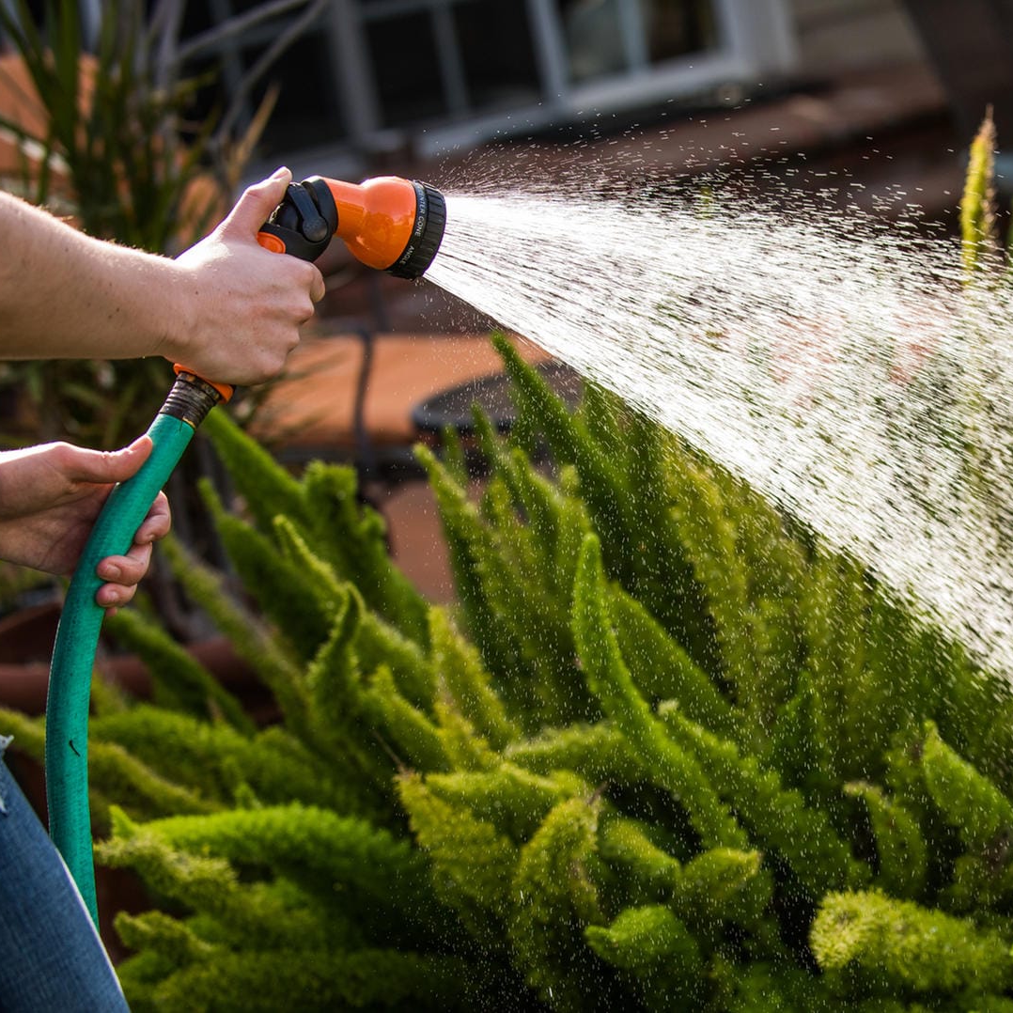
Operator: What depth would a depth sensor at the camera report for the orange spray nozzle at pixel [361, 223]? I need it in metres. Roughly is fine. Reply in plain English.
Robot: Close to 1.1 metres.
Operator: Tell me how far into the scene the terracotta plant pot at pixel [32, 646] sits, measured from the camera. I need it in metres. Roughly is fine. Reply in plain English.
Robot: Looks like 1.9 metres.
